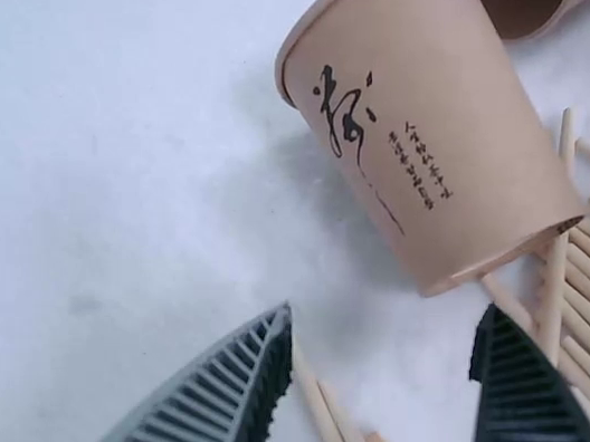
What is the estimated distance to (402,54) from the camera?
125 mm

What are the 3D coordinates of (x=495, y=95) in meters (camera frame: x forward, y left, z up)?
(0.125, -0.050, 0.031)

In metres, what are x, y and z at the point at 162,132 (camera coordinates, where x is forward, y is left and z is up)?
(0.196, 0.051, 0.034)

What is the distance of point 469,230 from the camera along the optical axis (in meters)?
0.12

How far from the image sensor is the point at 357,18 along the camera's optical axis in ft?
0.42

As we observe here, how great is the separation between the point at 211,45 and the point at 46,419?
0.15m

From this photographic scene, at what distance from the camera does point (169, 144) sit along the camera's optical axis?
19.3 cm

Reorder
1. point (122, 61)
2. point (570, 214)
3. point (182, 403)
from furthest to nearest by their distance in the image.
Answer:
point (122, 61)
point (570, 214)
point (182, 403)

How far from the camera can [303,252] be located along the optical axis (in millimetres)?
170

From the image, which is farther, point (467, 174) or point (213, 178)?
point (213, 178)

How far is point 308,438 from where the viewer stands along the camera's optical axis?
14.8 cm

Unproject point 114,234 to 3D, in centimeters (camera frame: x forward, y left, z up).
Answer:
(18.1, 6.4, -0.5)

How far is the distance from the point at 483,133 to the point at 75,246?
140 millimetres

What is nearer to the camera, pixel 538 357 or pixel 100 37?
pixel 538 357

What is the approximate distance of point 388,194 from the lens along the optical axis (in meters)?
0.13

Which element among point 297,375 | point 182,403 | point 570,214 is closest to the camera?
point 182,403

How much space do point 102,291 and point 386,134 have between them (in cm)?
10.9

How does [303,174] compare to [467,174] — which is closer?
[467,174]

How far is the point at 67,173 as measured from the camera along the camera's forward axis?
0.637 ft

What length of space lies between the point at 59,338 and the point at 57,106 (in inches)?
3.74

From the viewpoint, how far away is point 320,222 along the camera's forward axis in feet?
0.57

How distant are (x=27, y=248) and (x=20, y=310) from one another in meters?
0.02
